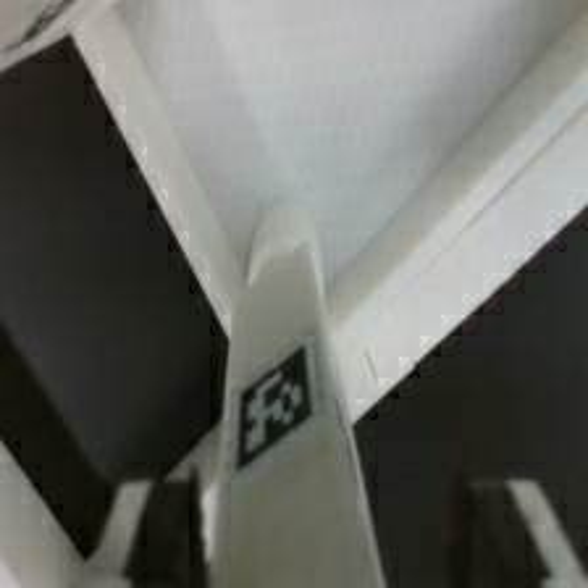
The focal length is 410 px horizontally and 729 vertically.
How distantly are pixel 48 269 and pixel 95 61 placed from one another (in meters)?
0.082

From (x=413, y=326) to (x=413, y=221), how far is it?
25mm

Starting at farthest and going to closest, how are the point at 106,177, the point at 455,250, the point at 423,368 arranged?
the point at 423,368
the point at 106,177
the point at 455,250

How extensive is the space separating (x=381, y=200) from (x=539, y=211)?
62mm

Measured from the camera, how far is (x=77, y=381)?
21.7 centimetres

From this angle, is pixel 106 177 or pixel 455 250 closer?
pixel 455 250

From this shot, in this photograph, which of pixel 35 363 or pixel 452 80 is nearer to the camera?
pixel 452 80

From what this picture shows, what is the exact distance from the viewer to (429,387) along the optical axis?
0.216 meters

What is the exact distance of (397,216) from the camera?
18.9 centimetres

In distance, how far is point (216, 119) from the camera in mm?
181

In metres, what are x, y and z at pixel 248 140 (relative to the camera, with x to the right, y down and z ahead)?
(-0.022, -0.037, 0.183)

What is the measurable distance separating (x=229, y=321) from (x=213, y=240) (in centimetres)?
2.2

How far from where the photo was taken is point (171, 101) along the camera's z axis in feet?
0.586

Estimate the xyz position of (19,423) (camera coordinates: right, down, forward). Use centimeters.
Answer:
(-15.0, 4.1, 22.4)

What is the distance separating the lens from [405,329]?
17.7 centimetres

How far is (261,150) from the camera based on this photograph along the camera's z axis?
18.5cm

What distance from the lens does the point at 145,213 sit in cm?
19.3

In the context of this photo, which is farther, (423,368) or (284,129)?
(423,368)

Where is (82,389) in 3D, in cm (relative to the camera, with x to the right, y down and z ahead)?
(-11.3, 3.0, 21.8)

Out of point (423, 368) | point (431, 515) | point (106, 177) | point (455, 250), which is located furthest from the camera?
point (431, 515)

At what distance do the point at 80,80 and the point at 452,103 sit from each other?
0.160 metres

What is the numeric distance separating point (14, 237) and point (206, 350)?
0.094m

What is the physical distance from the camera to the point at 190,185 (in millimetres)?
179
